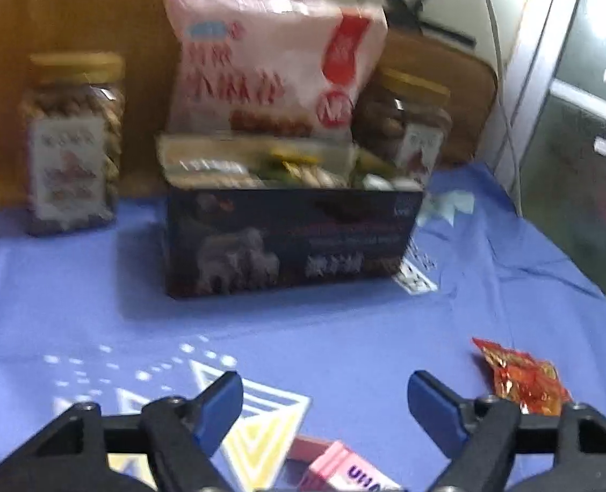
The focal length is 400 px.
Q1. Which one is more in the foreground, the snack bag near <268, 73> or the dark snack box near <289, 239>?
A1. the dark snack box

Q2. How far does the camera sit from the point at <177, 216>? Give it in centimetres.
A2. 25.0 cm

Q3. Which is closest to the camera between the point at <215, 62> and the blue cloth near <26, 304>?
A3. the blue cloth near <26, 304>

Q4. If I'm looking through this camera, how far away is the point at <573, 201>? Give it in centimetres.
A4. 55.7 cm

Q5. Say the depth of the point at <406, 43>. Give it in centimetres.
A5. 48.9 cm

Q6. How far into the scene is the point at <504, 210>, counting from the camera? Give it in centimetres.
A6. 56.7 cm

Q7. what depth is the point at <224, 84> at
Give it in centimetres.
A7. 36.7 cm

Q8. Distance of the point at <534, 30> from camera < 100 cm? True or false?
A8. true

